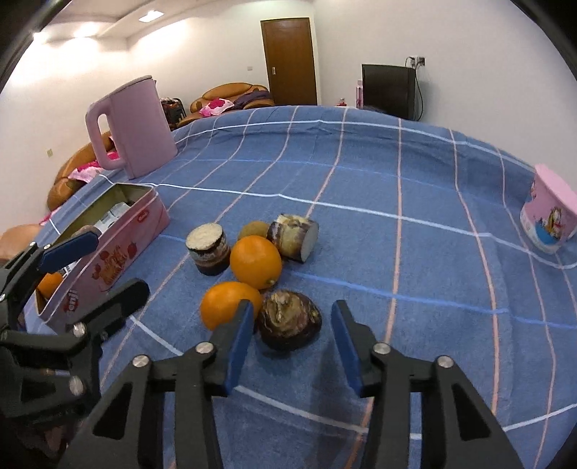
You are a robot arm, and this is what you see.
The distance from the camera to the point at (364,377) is 6 centimeters.
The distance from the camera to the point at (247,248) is 15 centimeters.
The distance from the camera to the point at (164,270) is 18 centimeters.
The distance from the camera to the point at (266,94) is 287 centimeters.
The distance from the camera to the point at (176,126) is 284 centimeters.
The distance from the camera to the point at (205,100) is 294 centimeters.
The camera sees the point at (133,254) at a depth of 19 centimeters.
